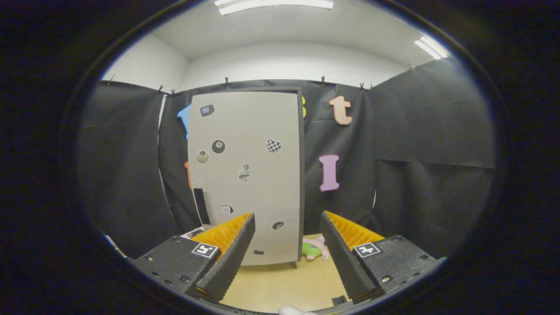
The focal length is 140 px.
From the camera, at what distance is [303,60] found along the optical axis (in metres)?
0.988

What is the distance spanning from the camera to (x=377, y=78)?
0.963 metres

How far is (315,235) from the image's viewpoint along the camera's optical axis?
92.0 centimetres

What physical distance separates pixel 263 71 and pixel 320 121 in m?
0.718

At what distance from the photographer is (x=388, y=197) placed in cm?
81.2

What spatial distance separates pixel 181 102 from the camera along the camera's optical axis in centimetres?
85.9

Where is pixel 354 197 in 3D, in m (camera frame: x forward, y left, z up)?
(0.980, -0.554, -0.344)

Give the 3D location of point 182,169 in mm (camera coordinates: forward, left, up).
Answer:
(877, 781, -87)

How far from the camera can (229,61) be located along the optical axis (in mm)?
1011

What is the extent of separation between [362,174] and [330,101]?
27.10 inches

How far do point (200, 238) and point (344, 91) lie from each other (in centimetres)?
126.2

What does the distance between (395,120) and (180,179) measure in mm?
1678

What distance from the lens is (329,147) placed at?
0.974 m

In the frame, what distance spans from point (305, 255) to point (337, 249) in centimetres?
80.4

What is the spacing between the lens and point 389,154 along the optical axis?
2.657 ft

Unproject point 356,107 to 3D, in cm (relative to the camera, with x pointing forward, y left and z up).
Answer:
(94.6, -58.0, 47.5)

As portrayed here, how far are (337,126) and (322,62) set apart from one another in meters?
0.767

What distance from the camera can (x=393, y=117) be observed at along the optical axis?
742mm
